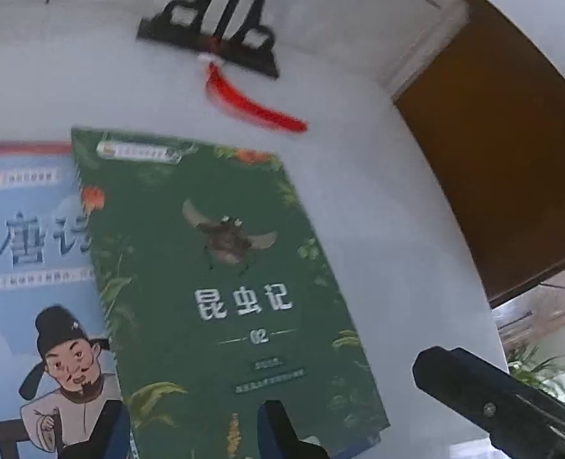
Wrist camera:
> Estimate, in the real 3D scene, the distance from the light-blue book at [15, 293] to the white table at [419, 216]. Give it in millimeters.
393
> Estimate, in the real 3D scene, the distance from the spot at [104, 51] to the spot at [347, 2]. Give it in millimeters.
321
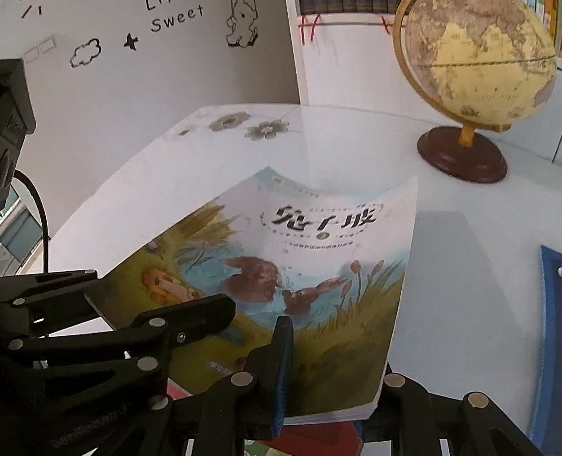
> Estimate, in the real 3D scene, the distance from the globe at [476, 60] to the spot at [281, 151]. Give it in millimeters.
287
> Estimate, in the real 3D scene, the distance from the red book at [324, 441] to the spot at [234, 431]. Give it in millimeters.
108
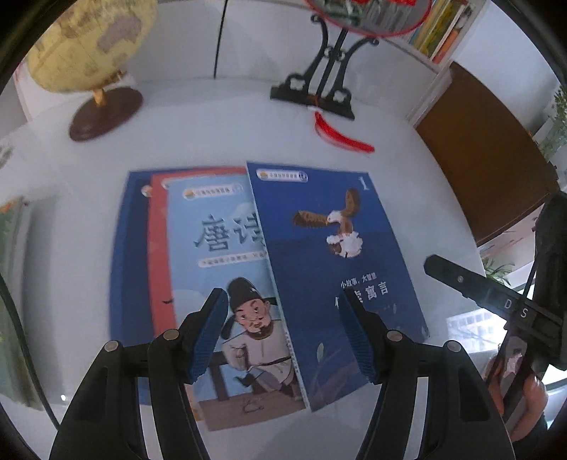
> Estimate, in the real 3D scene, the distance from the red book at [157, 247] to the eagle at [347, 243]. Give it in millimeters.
172
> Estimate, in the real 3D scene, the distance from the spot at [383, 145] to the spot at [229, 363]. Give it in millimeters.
391
